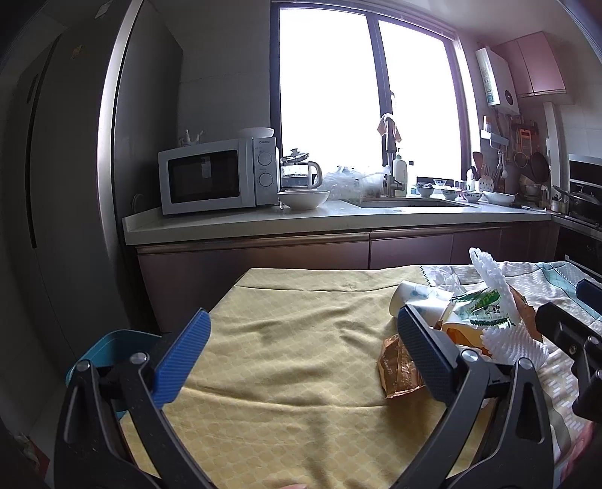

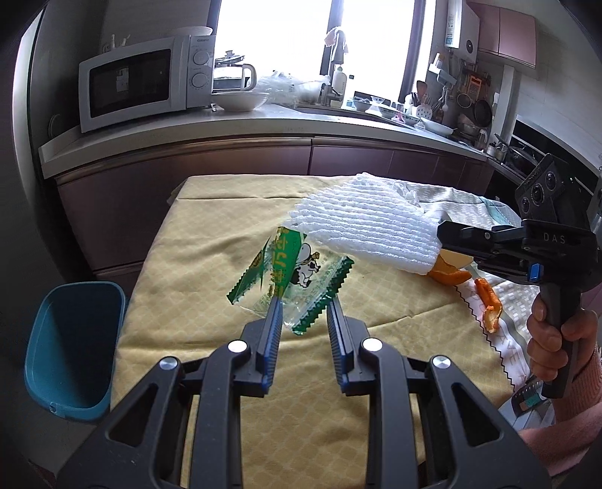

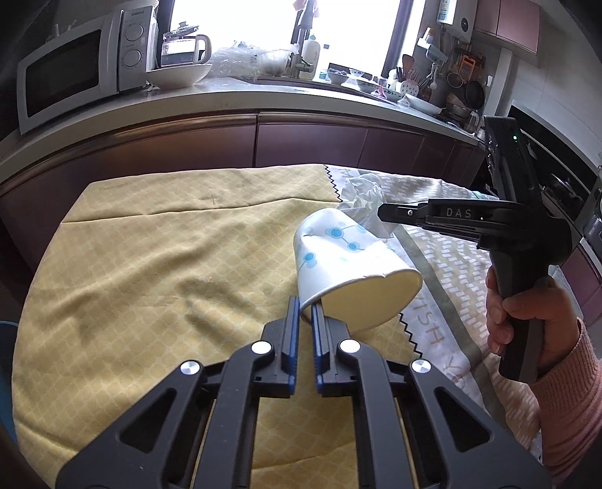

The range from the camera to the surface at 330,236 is 6.1 inches.
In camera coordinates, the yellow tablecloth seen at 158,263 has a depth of 6.4 inches.
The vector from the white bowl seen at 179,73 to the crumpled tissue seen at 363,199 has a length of 20.3 inches.
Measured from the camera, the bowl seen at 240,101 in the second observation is 22.1 inches away.
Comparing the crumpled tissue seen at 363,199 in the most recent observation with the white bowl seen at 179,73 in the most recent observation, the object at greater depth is the white bowl.
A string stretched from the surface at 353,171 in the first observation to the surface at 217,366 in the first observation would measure 42.6 inches.
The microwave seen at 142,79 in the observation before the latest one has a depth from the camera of 16.0 inches.
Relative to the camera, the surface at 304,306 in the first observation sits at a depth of 13.5 inches.
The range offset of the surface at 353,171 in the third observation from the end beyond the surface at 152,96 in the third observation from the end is 18.3 inches.
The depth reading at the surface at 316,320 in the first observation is 12.0 inches.
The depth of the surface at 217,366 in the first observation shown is 8.6 inches.
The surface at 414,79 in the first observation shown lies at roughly 45.8 inches from the camera.
